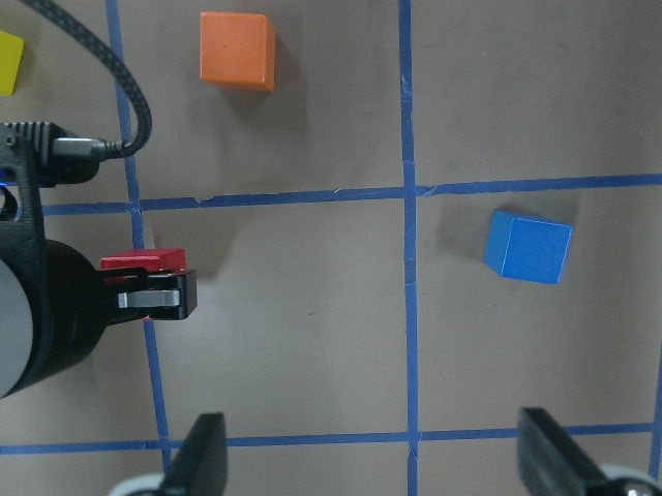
> Fingertips to the yellow block @ (12,43), what's the distance?
A. 103 mm B. 863 mm C. 425 mm D. 210 mm
C. 425 mm
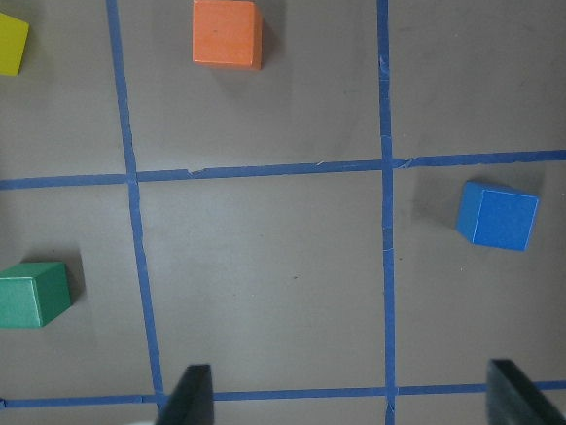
> Fingertips to the green block @ (33,287), what's the distance?
A. 682 mm B. 362 mm C. 192 mm D. 102 mm
B. 362 mm
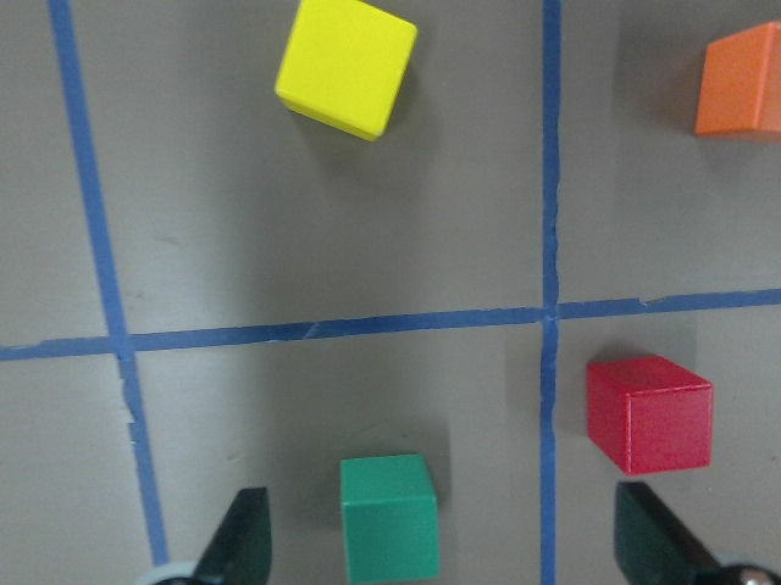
> Fingertips to the yellow block @ (348,51), what's the distance?
A. 260 mm B. 185 mm
B. 185 mm
